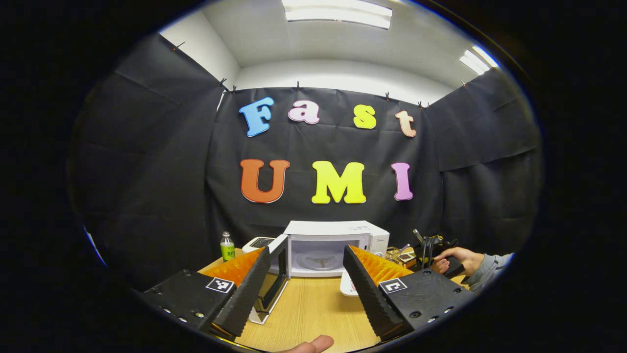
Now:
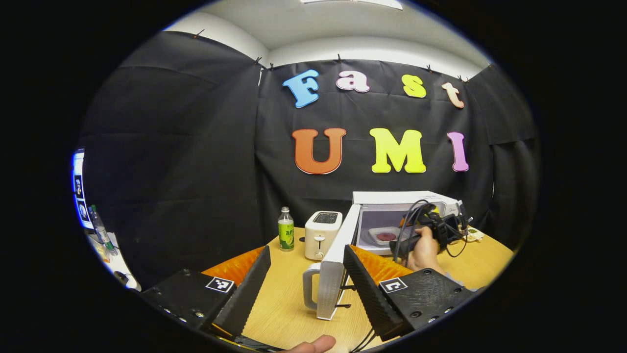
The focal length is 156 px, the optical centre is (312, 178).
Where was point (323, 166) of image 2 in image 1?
[266, 195]
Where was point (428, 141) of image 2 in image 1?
[371, 172]
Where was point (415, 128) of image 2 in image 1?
[358, 160]
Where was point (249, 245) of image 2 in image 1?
[201, 261]
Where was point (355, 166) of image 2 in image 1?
[297, 196]
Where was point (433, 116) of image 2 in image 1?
[380, 147]
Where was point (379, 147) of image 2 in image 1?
[320, 180]
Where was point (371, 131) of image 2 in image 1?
[314, 164]
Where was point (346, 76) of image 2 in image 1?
[299, 106]
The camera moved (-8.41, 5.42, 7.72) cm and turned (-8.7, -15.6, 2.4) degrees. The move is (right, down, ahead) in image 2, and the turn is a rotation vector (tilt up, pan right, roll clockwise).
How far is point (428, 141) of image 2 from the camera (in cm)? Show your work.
Match in image 1: (371, 172)
Lens distortion: too large to triangulate
Estimated depth ≈ 74.7 cm
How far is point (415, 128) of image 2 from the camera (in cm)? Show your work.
Match in image 1: (358, 160)
Lens distortion: too large to triangulate
Estimated depth ≈ 76.8 cm
